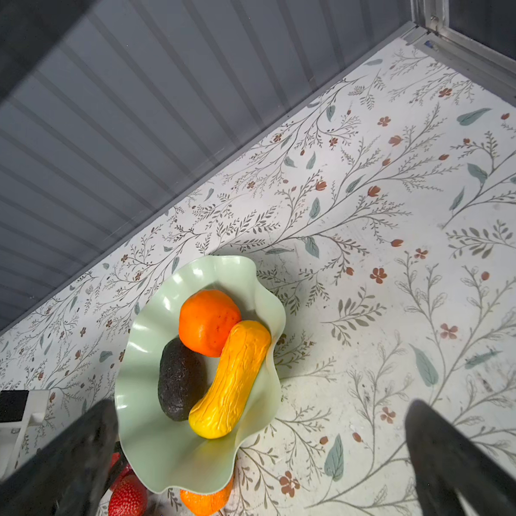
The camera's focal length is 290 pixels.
**Question:** If the strawberry @ x=129, y=499 were pushed directly away from the yellow-orange gourd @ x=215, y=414, would it move to the left or right in the image?
**Answer:** Left.

**Question:** If the arm picks up the strawberry @ x=129, y=499 and sets it down on the yellow-orange gourd, is its sideways motion in the image rightward?
**Answer:** Yes.

**Question:** If the robot's leftward approach in the camera view was meant to end in line with the avocado, which error did it make, stopped short or overshot?
**Answer:** Stopped short.

**Question:** Could a small rightward step, from the camera's view, help line the gripper up with the avocado?
**Answer:** No.

**Question:** Measured horizontally, which side edge of the photo is a shorter distance from the fruit bowl @ x=175, y=459: left or right?
**Answer:** Left.

